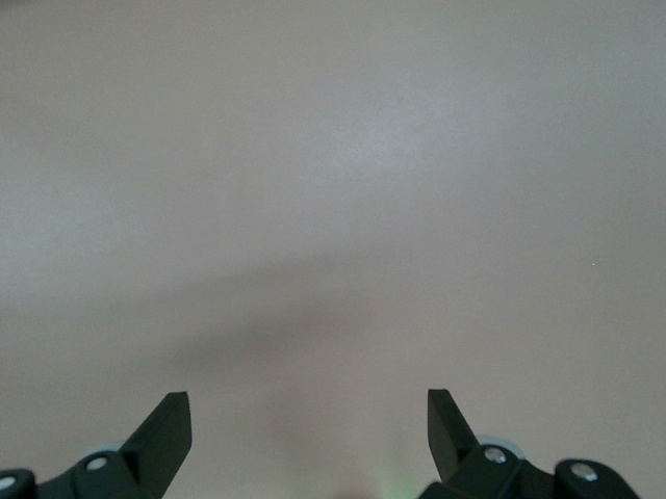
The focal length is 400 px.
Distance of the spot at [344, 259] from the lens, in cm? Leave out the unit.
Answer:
65.4
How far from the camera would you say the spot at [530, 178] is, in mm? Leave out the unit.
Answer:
630
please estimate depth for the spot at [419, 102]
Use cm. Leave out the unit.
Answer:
61.8
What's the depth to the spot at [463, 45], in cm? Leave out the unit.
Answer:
60.4
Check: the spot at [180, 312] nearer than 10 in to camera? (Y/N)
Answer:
N
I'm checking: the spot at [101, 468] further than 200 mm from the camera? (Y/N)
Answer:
N
